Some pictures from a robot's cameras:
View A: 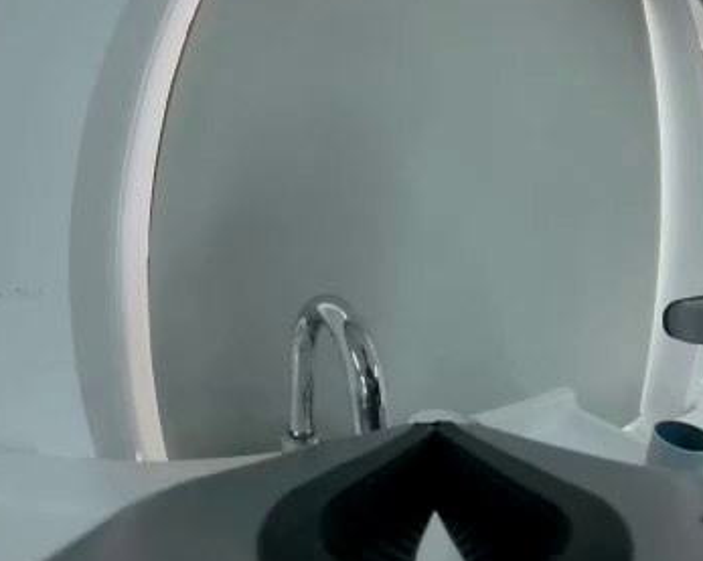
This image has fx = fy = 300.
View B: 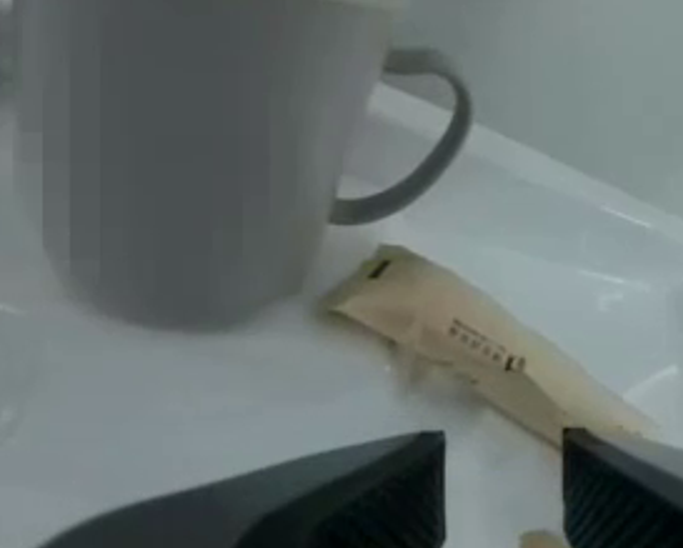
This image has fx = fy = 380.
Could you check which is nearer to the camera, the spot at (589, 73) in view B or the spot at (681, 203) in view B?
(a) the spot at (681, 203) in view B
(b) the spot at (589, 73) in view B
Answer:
(b)
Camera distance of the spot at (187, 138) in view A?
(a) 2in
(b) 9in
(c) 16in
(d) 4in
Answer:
(c)
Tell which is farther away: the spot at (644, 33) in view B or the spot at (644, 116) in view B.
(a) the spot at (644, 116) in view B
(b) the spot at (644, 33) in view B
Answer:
(a)
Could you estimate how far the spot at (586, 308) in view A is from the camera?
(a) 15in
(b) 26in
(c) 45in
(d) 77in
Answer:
(b)
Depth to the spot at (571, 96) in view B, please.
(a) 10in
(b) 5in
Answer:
(a)
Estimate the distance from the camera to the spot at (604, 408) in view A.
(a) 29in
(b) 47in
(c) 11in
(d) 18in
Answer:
(a)
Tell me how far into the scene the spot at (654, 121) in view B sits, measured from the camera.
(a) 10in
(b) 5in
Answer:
(a)
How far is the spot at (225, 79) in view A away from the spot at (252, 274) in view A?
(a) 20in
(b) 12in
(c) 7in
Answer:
(b)
